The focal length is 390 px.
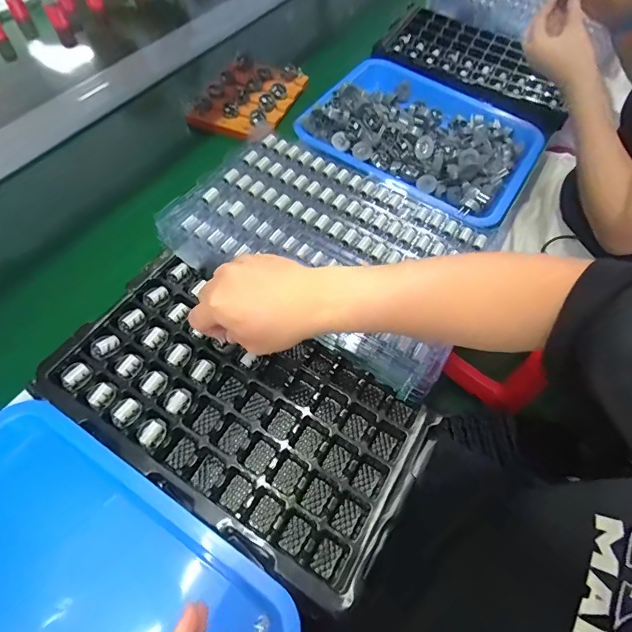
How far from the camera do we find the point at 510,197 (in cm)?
54.6

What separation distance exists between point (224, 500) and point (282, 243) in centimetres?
28.6

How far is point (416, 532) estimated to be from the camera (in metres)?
0.419

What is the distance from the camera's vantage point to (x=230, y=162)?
526 mm

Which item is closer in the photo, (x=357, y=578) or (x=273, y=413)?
(x=357, y=578)

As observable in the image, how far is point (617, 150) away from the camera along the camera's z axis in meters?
0.521

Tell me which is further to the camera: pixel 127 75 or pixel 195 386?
pixel 127 75

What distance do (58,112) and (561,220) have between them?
153.0cm

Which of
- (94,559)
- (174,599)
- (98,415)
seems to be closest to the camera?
(98,415)

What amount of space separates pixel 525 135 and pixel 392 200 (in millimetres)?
291

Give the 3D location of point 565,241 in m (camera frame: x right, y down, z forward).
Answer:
(0.446, -0.133, 0.695)

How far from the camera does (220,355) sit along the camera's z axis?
411 millimetres

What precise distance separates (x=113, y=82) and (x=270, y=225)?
1.387 metres

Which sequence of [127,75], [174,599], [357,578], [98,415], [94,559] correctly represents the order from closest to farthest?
[357,578], [98,415], [94,559], [174,599], [127,75]

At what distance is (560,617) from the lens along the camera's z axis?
267 millimetres

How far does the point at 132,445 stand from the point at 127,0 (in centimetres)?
102.9

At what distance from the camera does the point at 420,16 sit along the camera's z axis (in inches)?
30.84

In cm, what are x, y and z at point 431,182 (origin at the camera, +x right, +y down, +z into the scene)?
(16.2, -18.7, 54.6)

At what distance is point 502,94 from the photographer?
676 mm

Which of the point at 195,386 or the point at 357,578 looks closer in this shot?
the point at 357,578

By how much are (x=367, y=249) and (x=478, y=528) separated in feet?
1.067

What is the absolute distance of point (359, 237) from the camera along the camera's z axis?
0.477 meters

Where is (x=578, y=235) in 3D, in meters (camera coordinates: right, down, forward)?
(0.470, -0.145, 0.699)
